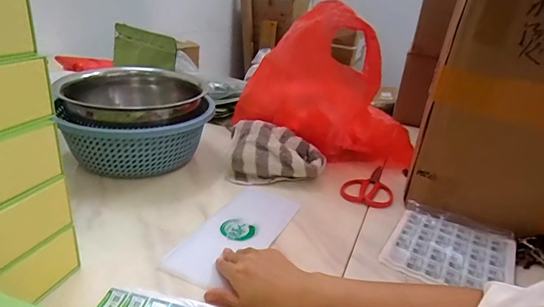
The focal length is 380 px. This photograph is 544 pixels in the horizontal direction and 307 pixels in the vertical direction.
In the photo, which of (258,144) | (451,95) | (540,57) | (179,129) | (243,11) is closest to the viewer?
(540,57)

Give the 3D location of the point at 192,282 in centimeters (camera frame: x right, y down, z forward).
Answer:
(-10.4, 16.7, 49.1)

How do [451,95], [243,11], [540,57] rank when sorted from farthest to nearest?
[243,11] > [451,95] > [540,57]

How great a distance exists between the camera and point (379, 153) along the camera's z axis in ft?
2.891

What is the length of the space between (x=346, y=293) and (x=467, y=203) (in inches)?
12.65

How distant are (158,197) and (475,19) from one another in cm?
57.2

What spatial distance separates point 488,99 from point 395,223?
0.796 ft

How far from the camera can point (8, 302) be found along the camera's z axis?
33.8 cm

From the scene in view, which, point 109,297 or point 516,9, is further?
point 516,9

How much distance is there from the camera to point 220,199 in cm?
67.4

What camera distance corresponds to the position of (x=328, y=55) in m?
0.725

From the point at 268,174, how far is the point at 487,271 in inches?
15.54

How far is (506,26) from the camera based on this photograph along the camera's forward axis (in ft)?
1.873

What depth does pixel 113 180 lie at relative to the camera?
70.0cm

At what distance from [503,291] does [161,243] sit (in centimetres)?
42.4

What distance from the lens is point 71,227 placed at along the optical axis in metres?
0.466

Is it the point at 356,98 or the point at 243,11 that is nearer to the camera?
the point at 356,98

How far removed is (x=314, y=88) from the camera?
81.5 cm

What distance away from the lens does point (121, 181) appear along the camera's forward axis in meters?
0.701

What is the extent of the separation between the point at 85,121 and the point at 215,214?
28.8 cm

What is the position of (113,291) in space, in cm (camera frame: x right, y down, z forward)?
(-19.3, 16.7, 45.9)

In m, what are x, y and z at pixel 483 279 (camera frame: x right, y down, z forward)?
(0.298, 0.176, 0.532)

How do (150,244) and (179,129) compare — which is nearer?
(150,244)
